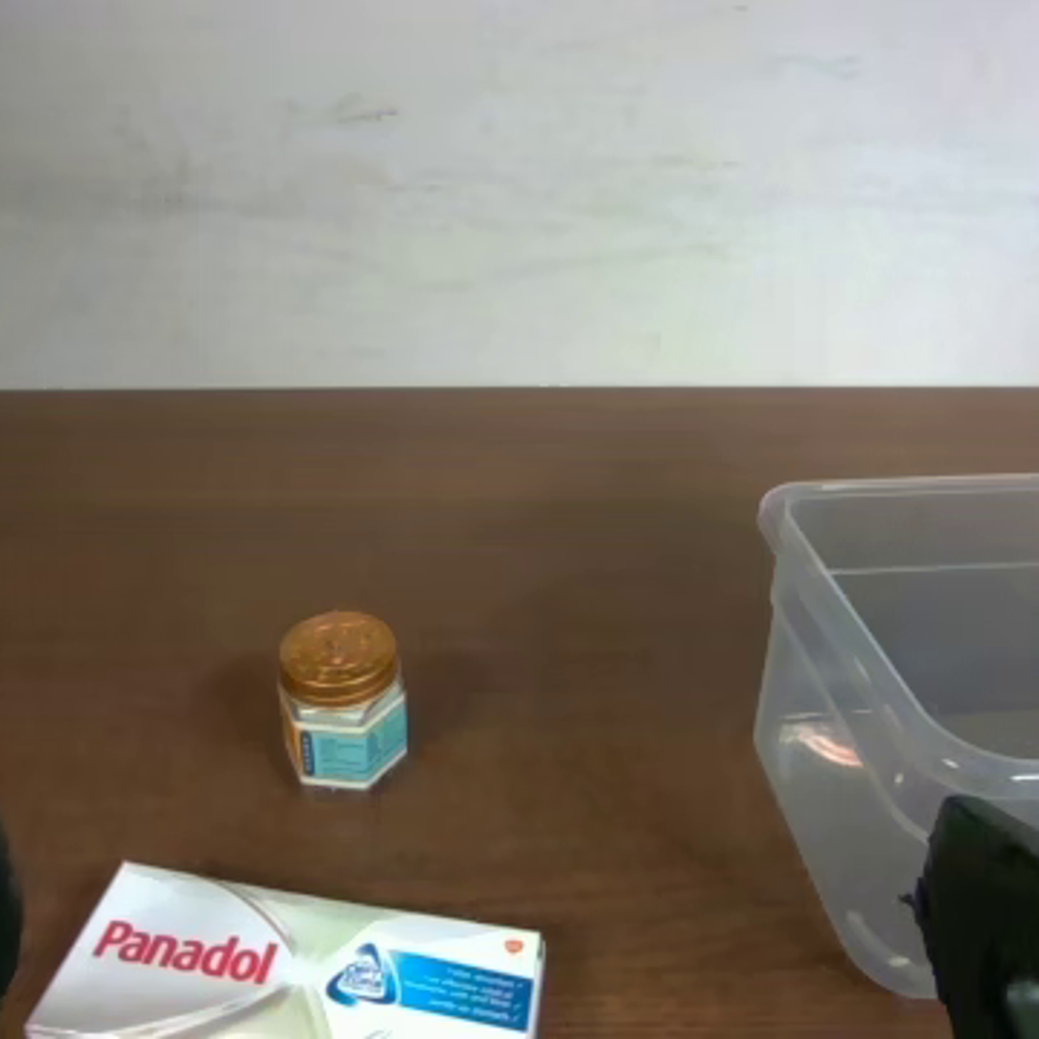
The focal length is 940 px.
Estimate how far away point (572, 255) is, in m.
0.59
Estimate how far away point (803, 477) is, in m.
0.53
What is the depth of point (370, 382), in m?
0.63
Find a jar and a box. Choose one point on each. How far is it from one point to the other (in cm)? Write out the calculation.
Jar: at (339, 650), depth ≈ 31.0 cm
Box: at (209, 956), depth ≈ 23.8 cm
Difference in the image plane ≈ 7.2 cm
Depth difference = 31.0 - 23.8 = 7.2 cm
Total distance = sqrt(difference in the image plane^2 + depth difference^2) = sqrt(7.2^2 + 7.2^2) = 10.2 cm
